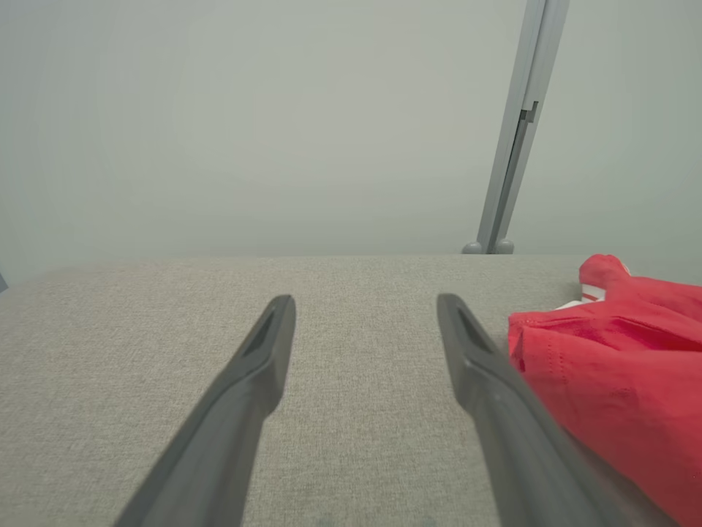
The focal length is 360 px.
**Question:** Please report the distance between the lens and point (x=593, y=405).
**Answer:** Point (x=593, y=405) lies at roughly 157 mm from the camera.

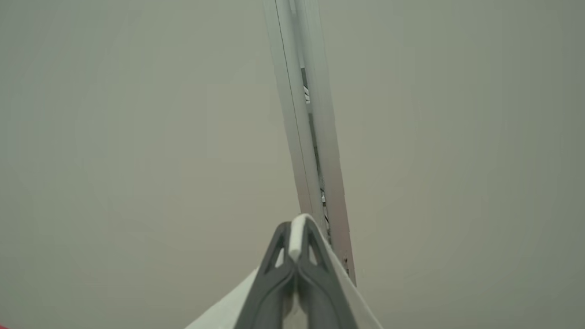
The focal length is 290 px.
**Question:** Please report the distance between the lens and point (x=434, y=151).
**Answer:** Point (x=434, y=151) lies at roughly 400 mm from the camera.

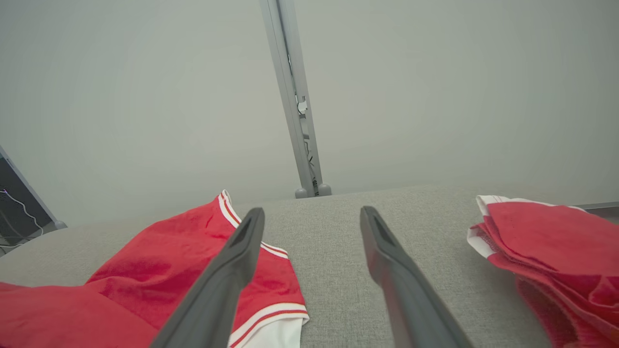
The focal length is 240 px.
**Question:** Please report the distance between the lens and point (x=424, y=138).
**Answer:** Point (x=424, y=138) lies at roughly 643 mm from the camera.

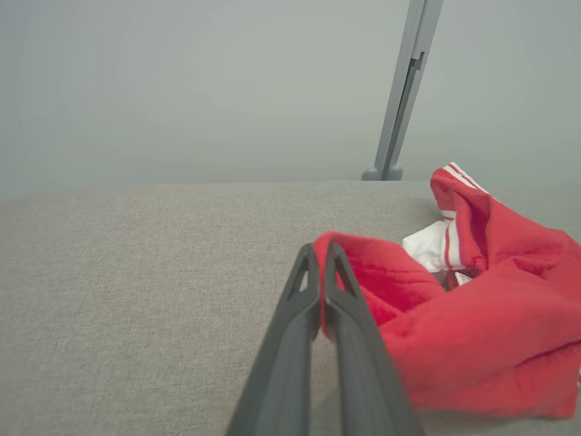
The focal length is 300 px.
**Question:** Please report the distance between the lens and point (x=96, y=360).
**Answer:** Point (x=96, y=360) lies at roughly 220 mm from the camera.

